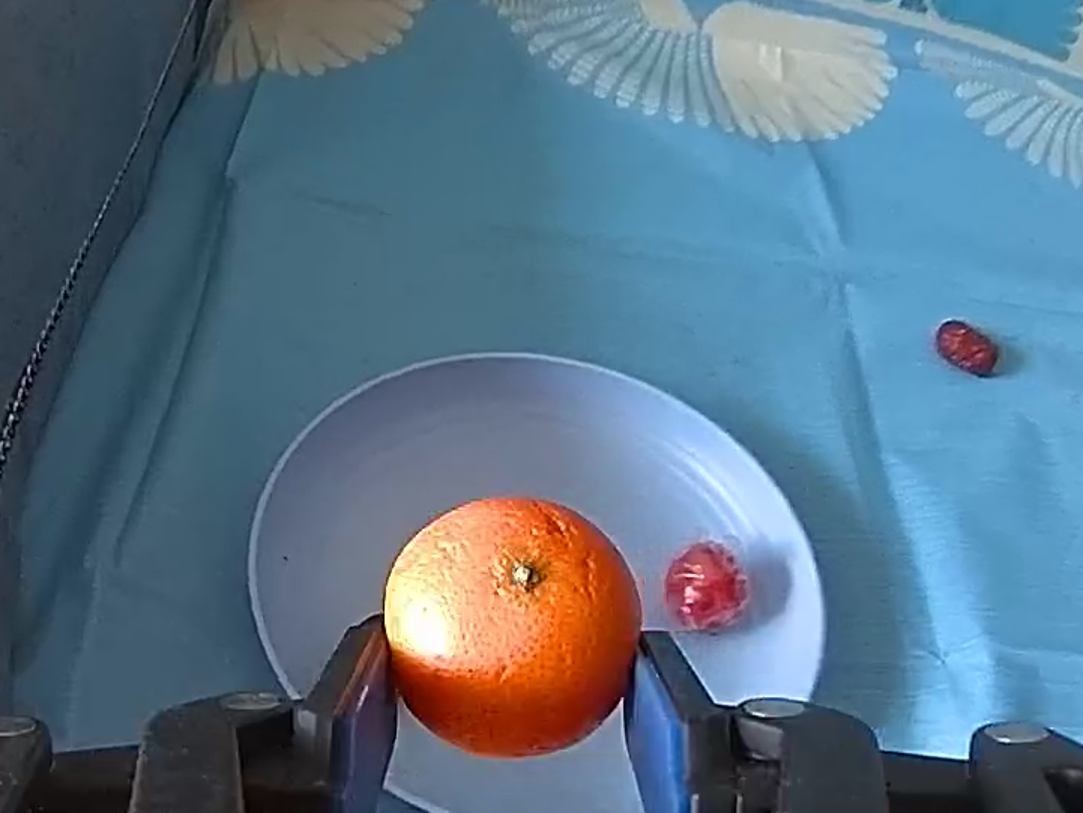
Measured across, the bare orange near x=511, y=612 comes to 3.3cm.
Depth-wise, of the bare orange near x=511, y=612 and the white plate, the nearer is the bare orange.
